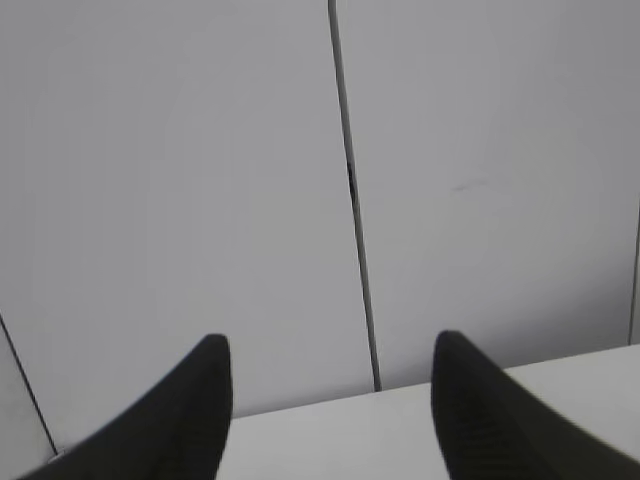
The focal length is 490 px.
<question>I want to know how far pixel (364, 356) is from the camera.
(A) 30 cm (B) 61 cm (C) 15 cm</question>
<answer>(B)</answer>
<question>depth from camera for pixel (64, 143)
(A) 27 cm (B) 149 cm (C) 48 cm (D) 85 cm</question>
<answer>(C)</answer>
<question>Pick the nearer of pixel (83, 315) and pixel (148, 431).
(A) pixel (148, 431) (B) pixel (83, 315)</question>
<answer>(A)</answer>
